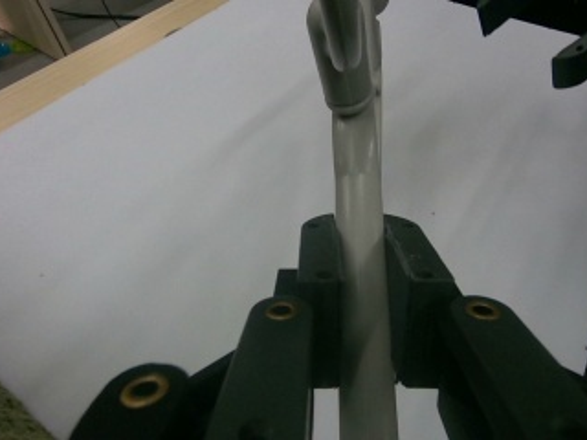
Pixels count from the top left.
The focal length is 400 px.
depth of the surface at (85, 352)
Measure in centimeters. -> around 25.5cm
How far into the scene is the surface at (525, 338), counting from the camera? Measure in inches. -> around 2.4in
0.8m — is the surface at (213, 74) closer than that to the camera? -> yes
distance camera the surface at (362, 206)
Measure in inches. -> around 4.3in
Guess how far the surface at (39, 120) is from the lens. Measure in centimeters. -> around 39.6cm
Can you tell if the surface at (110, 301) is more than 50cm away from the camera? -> no
